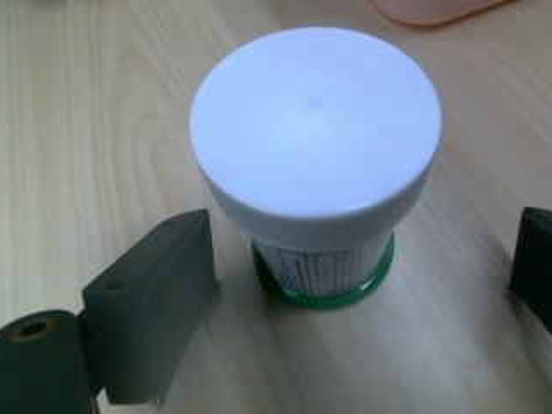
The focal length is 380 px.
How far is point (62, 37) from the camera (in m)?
0.156
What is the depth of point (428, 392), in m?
0.089
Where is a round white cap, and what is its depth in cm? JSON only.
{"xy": [314, 116], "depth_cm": 6.0}
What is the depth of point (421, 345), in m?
0.094
